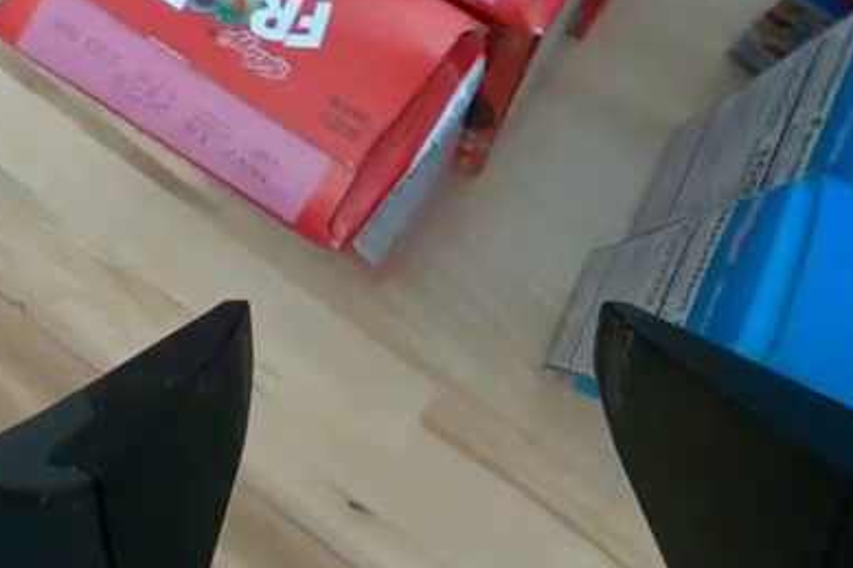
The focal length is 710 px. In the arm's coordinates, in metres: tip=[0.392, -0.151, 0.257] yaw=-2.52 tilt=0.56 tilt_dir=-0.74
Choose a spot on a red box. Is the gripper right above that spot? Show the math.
Red box: at (194, 3)
Where the gripper would land: (451, 343)
Error right in the image ≈ -0.034 m
Error up in the image ≈ 0.049 m
Image right, in the arm's axes = (cos(yaw), sin(yaw)) = (cos(-2.52), sin(-2.52)) = (-0.813, -0.582)
Image up, in the arm's axes = (-sin(yaw), cos(yaw)) = (0.582, -0.813)
Move = error right × image right + error up × image up = -0.034 × (-0.813, -0.582) + 0.049 × (0.582, -0.813) = (0.056, -0.020) m
New position = tip + move = (0.392, -0.151) + (0.056, -0.020) = (0.448, -0.171) m
Length of the move = √(0.056² + (-0.020)²) = 0.059 m
Lined up (within 0.02 m)? 0.059 ≥ 0.02, so no
